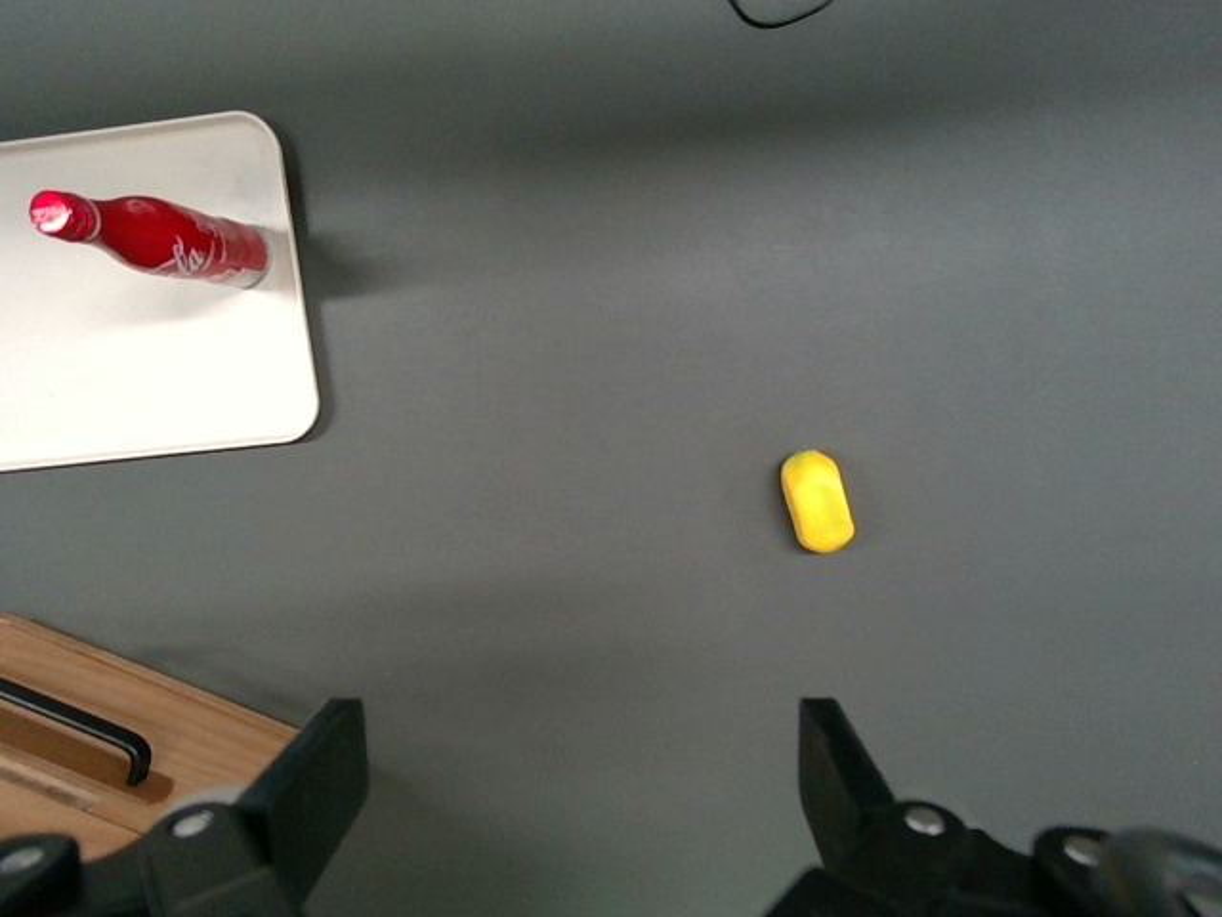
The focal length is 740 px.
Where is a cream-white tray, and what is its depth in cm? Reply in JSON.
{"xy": [125, 363], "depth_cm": 62.2}
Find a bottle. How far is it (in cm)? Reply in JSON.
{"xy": [159, 237], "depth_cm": 48.1}
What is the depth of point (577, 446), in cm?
60.7
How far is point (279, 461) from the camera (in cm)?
62.5
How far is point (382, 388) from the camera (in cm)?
61.1
